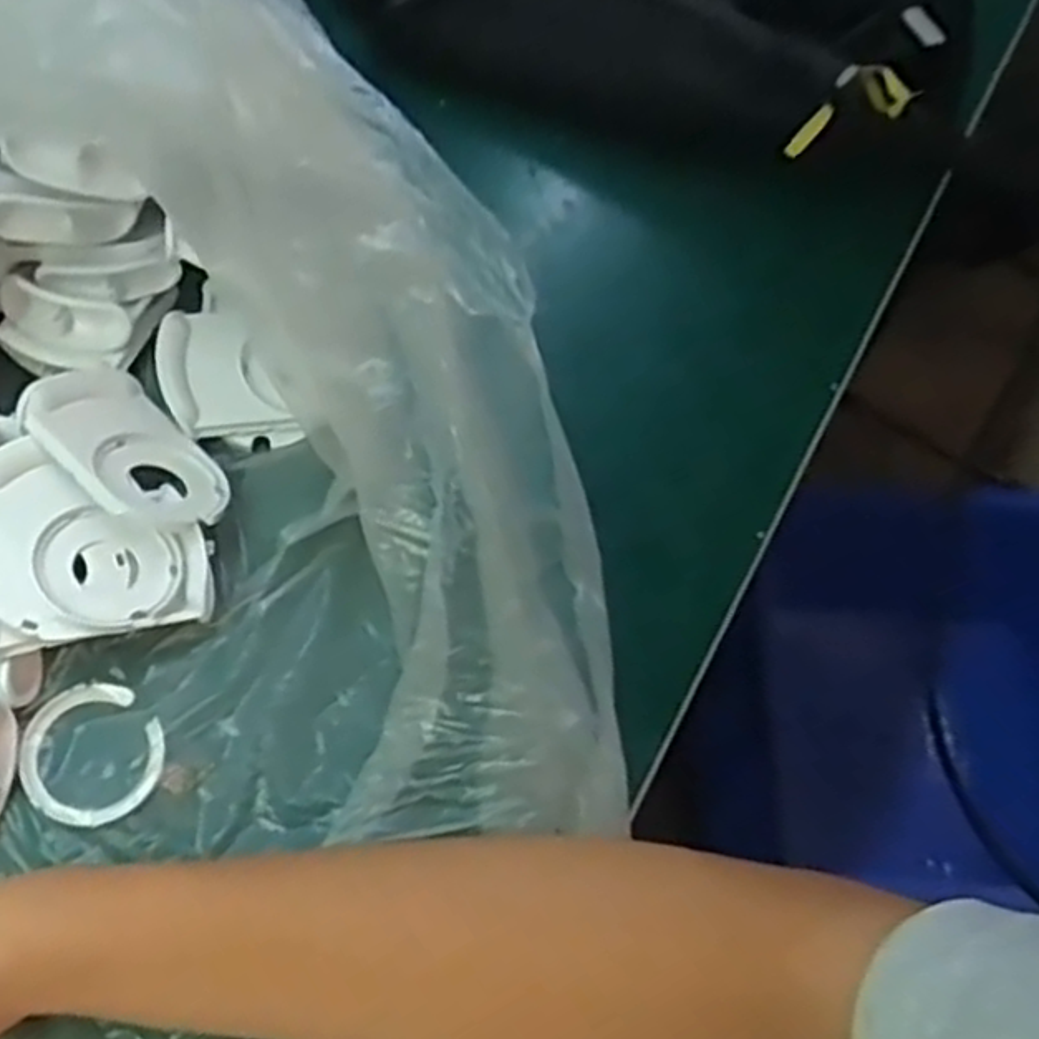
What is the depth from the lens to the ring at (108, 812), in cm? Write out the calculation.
Edge pixels: (18, 755), (166, 755)
Real span across the line of sight ~ 5.3 cm
Span in pixels = 166 - 18 = 148 px
Focal length ~ 1060 px
Distance = focal length * real span / span in pixels = 1060 * 5.3 / 148 = 38.0 cm
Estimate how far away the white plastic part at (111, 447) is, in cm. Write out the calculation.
Edge pixels: (54, 376), (208, 525)
Real span across the line of sight ~ 8.3 cm
Span in pixels = sqrt((208 - 54)**2 + (525 - 376)**2) = 214 px
Distance = focal length * real span / span in pixels = 1060 * 8.3 / 214 = 41.1 cm
